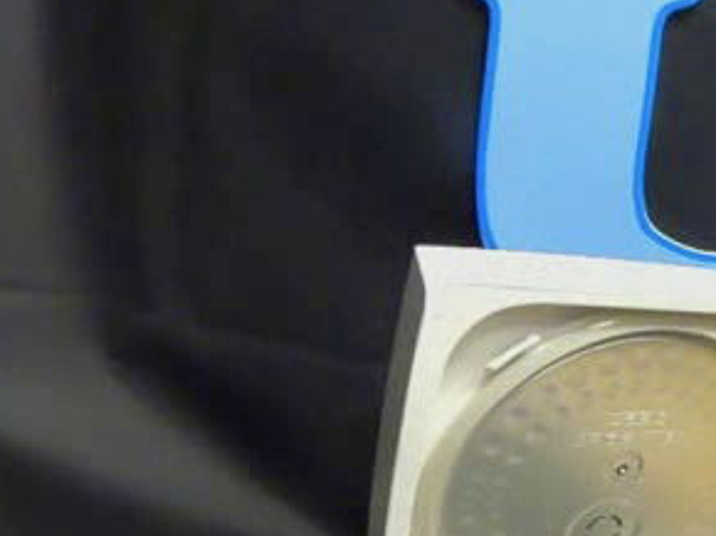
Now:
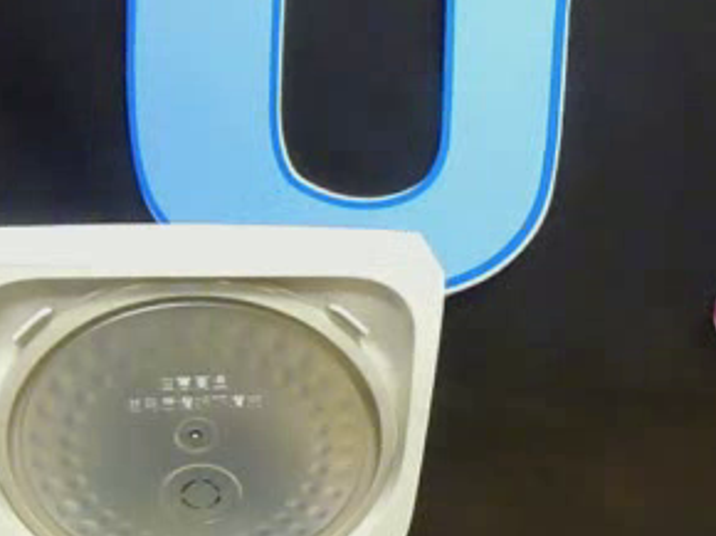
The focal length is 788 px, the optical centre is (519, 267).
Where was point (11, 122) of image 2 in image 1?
[306, 146]
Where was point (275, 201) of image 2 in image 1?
[637, 247]
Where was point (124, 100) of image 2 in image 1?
[475, 136]
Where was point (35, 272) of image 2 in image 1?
[540, 296]
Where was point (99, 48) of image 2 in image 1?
[448, 80]
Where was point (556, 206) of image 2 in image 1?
out of view
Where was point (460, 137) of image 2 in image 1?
out of view
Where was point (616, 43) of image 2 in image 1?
out of view
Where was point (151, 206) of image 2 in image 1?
[489, 244]
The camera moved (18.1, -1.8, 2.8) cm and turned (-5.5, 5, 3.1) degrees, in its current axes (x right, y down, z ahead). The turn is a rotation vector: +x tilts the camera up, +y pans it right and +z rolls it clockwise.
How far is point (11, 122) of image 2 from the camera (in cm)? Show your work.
Match in image 1: (306, 146)
Lens distortion: too large to triangulate
Depth by eye ≈ 48.7 cm
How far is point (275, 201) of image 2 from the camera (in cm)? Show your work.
Match in image 1: (637, 247)
Lens distortion: too large to triangulate
Depth by eye ≈ 49.0 cm
